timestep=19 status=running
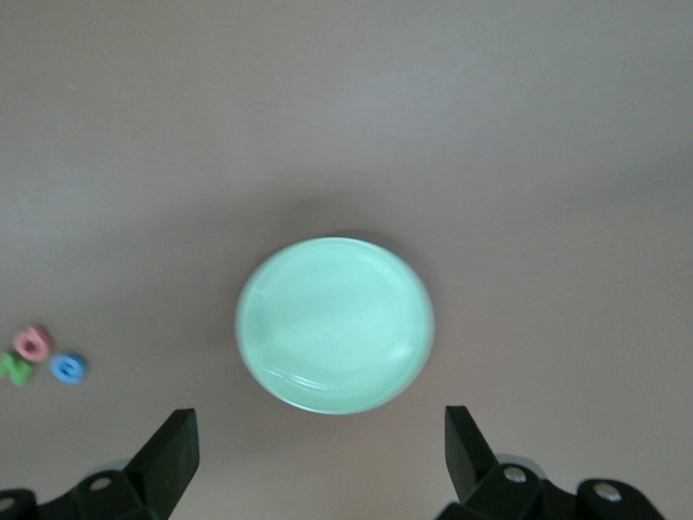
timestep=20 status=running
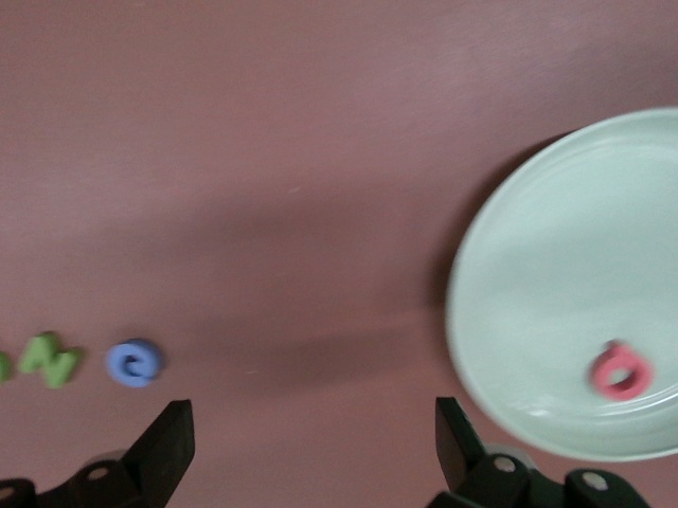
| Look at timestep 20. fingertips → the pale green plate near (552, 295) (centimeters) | 16.3 |
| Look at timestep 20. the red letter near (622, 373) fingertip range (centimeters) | 20.4 |
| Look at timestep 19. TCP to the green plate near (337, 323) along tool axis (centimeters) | 29.2 |
